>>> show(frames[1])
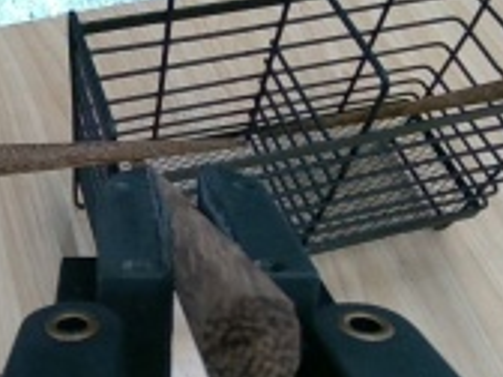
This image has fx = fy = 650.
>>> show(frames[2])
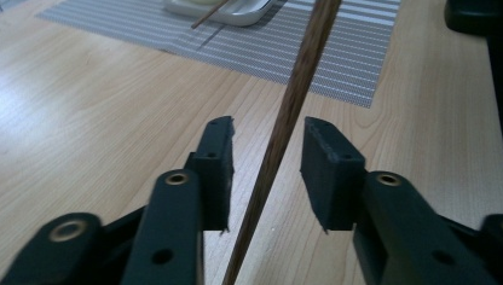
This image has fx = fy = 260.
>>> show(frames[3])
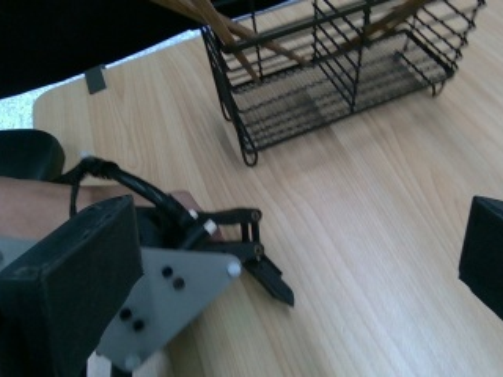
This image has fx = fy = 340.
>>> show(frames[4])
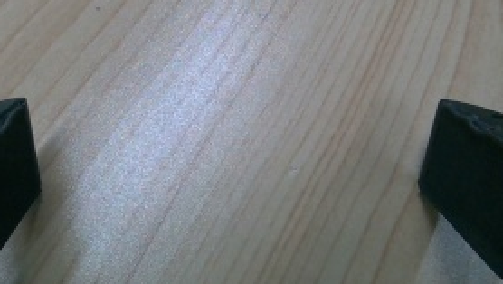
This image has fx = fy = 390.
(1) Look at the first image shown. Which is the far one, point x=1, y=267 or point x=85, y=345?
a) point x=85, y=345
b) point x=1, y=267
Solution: b
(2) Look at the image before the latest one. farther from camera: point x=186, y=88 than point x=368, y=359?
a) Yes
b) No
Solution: a
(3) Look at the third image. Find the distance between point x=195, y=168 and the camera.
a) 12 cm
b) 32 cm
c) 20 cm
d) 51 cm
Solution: b
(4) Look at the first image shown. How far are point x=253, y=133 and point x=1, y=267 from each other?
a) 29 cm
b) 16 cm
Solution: b
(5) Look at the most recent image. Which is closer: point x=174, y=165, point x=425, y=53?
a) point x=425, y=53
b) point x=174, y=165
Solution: b
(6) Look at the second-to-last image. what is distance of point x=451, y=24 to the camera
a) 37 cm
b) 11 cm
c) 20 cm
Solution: a
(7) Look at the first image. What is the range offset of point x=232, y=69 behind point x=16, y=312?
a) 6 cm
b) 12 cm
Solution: b
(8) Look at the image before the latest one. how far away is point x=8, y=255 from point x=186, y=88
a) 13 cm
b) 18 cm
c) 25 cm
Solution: c
